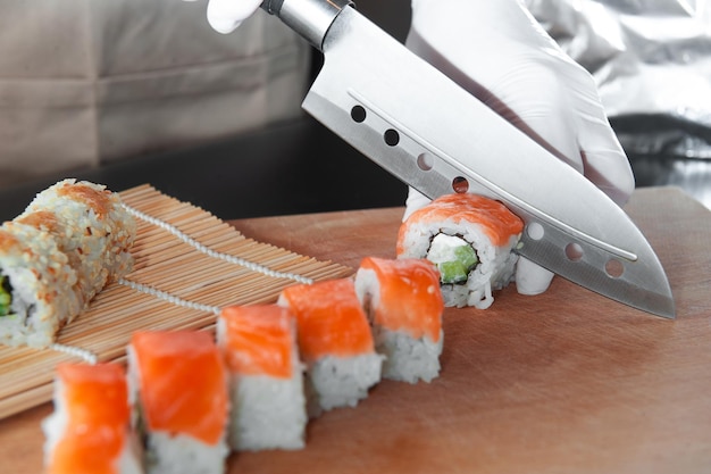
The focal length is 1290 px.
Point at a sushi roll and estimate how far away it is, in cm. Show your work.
Pixel: (262, 377)
Edges: (252, 306), (274, 448)
Size in pixels = √((274 − 252)² + (448 − 306)²) = 144 px
Actual size ≈ 4.2 cm
Depth = focal length × actual size / size in pixels = 1290 × 4.2 / 144 = 37.6 cm
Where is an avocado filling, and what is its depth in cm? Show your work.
Pixel: (452, 258)
Edges: (435, 235), (466, 280)
Size in pixels = √((466 − 435)² + (280 − 235)²) = 55 px
Actual size ≈ 1.9 cm
Depth = focal length × actual size / size in pixels = 1290 × 1.9 / 55 = 44.6 cm
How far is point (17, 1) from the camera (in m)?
0.612
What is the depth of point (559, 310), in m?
0.469
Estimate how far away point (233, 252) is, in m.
0.501
